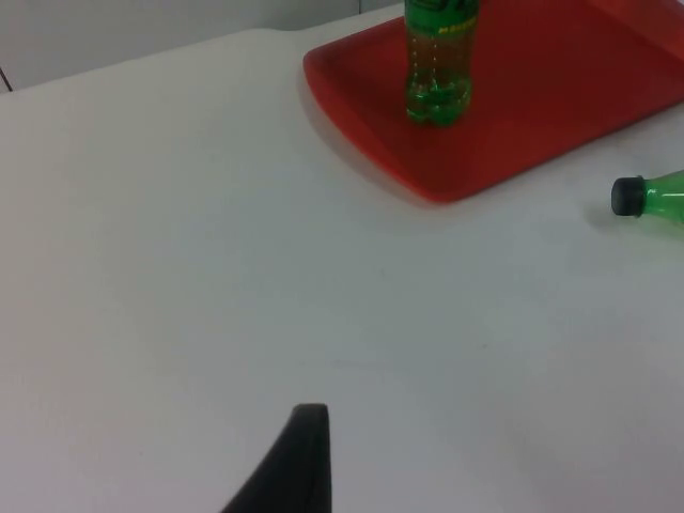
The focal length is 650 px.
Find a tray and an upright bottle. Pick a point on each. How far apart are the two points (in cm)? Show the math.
Tray: pixel (555, 117), depth ≈ 61.1 cm
Upright bottle: pixel (438, 63), depth ≈ 56.1 cm
Gap across the image ≈ 12.0 cm
Depth gap = 61.1 - 56.1 = 5.0 cm
Straight-line distance = √(gap across the image² + depth gap²) = √(12.0² + 5.0²) = 13.0 cm
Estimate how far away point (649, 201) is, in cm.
49.6
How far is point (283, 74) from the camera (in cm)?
68.3
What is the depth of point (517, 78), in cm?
65.2
